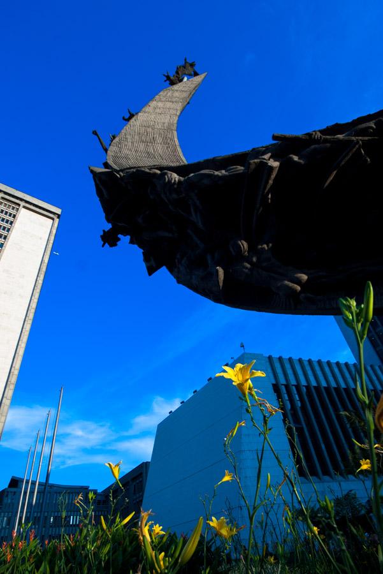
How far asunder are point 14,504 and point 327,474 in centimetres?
4486

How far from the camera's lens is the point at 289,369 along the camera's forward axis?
3023 cm

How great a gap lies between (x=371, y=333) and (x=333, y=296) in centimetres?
5391

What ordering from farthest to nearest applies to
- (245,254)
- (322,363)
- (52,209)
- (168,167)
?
(52,209), (322,363), (168,167), (245,254)

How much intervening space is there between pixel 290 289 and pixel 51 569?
362 cm

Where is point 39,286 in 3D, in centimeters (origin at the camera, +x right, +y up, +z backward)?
(-1631, 3, -3472)

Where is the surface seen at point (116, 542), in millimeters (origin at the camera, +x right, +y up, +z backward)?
(-663, -2269, -2883)

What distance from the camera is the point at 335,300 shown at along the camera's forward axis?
14.3 feet

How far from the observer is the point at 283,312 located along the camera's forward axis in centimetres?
461

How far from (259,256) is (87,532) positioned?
140 inches

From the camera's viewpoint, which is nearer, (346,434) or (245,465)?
(245,465)

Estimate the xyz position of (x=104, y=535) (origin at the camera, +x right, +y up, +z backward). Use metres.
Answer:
(-0.62, -1.77, -2.31)

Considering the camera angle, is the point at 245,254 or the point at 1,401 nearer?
the point at 245,254

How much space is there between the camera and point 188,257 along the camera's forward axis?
5438 mm

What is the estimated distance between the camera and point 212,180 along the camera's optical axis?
4430mm

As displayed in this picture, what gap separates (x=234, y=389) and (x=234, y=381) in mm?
26376

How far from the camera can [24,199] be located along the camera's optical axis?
38.8m

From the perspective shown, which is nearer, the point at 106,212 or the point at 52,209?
the point at 106,212

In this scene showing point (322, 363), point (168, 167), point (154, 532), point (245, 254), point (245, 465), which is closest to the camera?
point (154, 532)

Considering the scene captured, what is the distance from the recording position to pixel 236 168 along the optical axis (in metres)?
4.39

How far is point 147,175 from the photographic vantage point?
17.6 feet

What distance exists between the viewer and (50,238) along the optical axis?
1523 inches

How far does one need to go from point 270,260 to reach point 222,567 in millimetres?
3413
